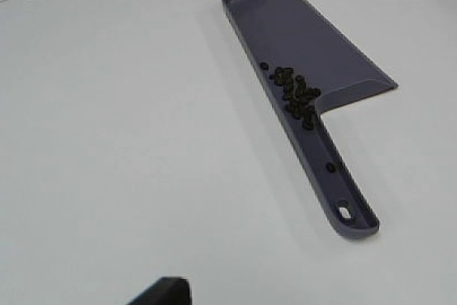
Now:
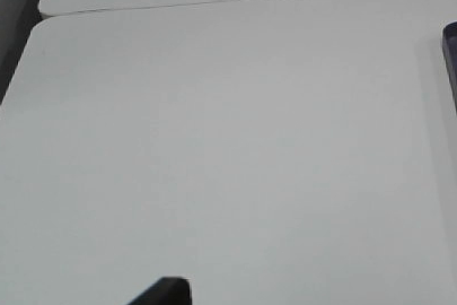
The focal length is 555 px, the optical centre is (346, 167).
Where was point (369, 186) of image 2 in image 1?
[187, 176]
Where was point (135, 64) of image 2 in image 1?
out of view
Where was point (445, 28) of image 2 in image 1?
out of view
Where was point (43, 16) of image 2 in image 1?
out of view
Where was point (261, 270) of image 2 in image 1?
[90, 301]
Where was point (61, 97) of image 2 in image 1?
out of view
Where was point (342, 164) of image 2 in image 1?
[151, 161]
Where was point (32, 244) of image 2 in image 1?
out of view
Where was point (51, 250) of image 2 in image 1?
out of view
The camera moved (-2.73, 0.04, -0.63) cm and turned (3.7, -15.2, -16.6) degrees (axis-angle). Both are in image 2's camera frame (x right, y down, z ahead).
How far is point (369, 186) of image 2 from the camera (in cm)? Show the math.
Same point in image 1: (187, 176)
Lens distortion: small
With the camera's turn undone = (187, 176) rotated by (-3.7, 15.2, 16.6) degrees = (335, 187)
Parallax in x = 335 - 369 = -34 px
Pixels from centre = 335 - 346 = -11 px
Depth = (focal length * move right - pixels from centre * move ahead) / parallax = (555 * (-2.73) - (-11) * (-0.63)) / (-34) = (-1515.15 - 6.93) / (-34) = -1522.08 / (-34) = 44.8 cm
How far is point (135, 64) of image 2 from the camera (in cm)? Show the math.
Same point in image 1: out of view, so can't triangulate
Estimated depth ~ 55.8 cm
